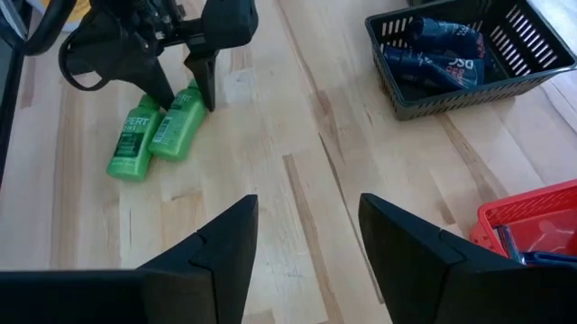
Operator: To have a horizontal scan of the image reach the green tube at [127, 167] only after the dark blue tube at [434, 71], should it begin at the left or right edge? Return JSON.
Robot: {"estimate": "right"}
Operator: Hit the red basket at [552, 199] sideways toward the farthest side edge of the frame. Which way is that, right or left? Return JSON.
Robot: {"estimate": "left"}
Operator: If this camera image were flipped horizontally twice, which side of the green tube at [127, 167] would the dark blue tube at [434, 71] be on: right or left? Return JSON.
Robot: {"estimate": "right"}
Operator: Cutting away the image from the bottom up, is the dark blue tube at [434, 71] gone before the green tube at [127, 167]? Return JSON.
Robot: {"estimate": "no"}
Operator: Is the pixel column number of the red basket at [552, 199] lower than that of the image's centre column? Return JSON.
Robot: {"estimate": "no"}
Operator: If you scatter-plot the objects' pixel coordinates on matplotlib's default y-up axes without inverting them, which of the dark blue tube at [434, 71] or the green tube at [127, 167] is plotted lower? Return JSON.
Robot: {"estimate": "the dark blue tube"}
